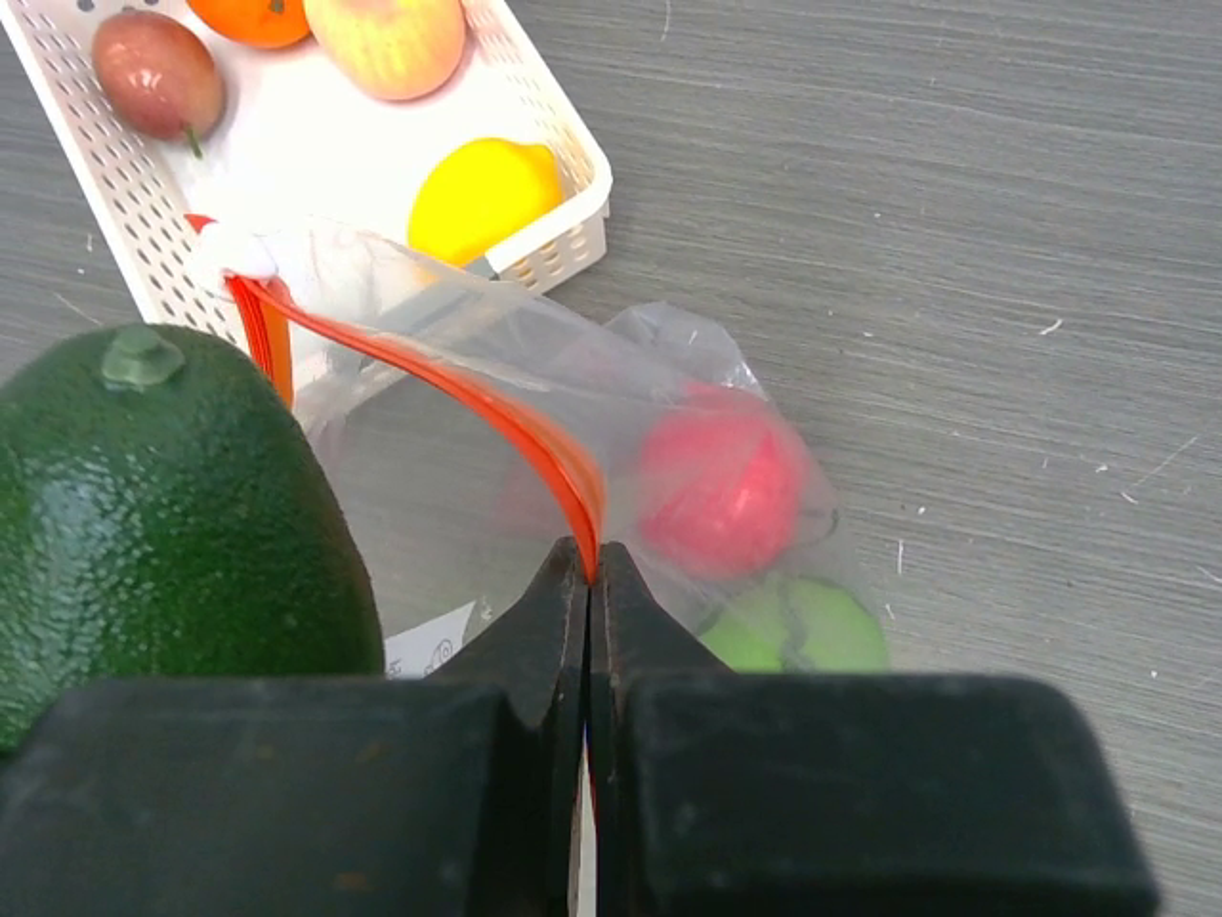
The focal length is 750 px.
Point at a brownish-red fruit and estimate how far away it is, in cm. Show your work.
Location: (159, 73)
Edge pixels: (118, 116), (195, 39)
Size in the image = sqrt((195 - 118)**2 + (116 - 39)**2) = 109 px
Actual size ~ 5.8 cm
Distance = focal length * actual size / size in the image = 750 * 5.8 / 109 = 39.9 cm
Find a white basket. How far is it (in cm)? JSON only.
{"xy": [575, 157], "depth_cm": 34.4}
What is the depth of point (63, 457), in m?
0.07
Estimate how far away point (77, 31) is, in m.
0.41
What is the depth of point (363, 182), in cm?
41.5
